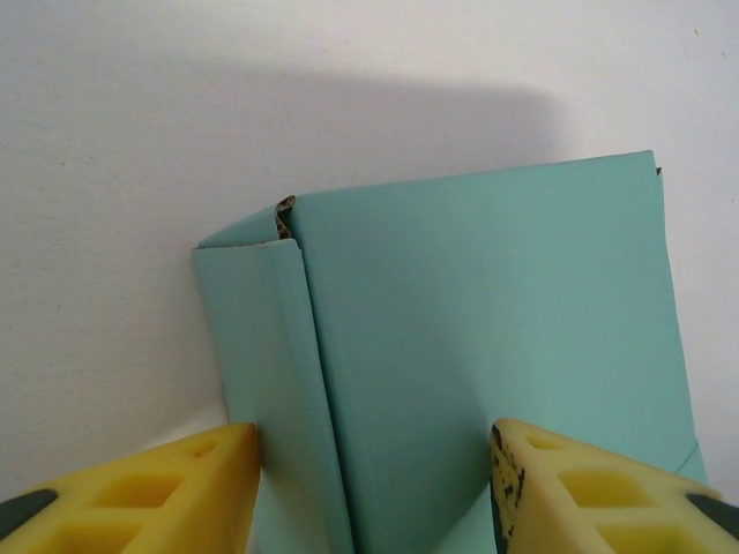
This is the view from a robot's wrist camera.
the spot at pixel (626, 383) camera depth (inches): 5
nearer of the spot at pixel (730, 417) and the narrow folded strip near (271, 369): narrow folded strip near (271, 369)
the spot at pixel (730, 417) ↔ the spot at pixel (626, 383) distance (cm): 33
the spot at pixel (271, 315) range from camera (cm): 8
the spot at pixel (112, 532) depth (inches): 2
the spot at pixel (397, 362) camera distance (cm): 8
